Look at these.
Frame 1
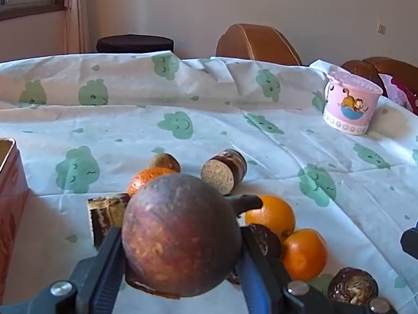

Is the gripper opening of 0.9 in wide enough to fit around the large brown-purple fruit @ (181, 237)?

No

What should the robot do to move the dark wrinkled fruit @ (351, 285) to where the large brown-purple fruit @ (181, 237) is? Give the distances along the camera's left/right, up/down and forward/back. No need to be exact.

4 in to the left, 2 in up, 2 in back

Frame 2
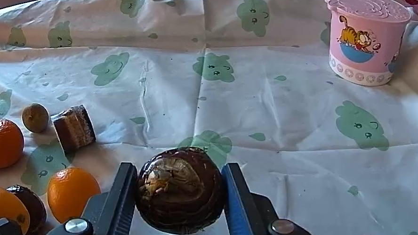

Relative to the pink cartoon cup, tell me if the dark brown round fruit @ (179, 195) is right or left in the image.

Left

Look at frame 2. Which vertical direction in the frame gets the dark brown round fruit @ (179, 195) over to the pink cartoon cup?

Up

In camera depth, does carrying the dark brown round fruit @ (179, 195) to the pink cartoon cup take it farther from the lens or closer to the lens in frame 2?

Farther

